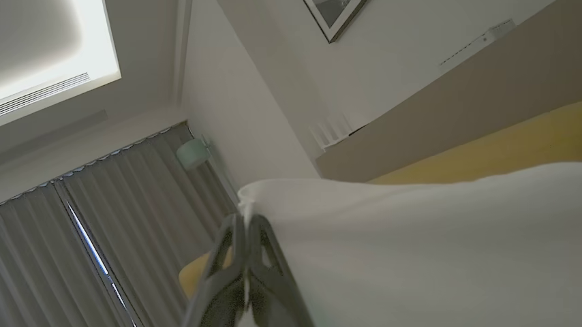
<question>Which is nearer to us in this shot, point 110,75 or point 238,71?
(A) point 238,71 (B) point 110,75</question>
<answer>A</answer>
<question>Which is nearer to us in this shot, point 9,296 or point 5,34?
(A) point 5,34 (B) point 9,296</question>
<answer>A</answer>
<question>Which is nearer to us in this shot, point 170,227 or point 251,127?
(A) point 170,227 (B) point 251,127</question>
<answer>B</answer>
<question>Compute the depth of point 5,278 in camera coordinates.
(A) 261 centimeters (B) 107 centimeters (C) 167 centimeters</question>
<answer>A</answer>
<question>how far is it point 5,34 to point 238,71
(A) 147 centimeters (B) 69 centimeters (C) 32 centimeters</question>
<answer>A</answer>
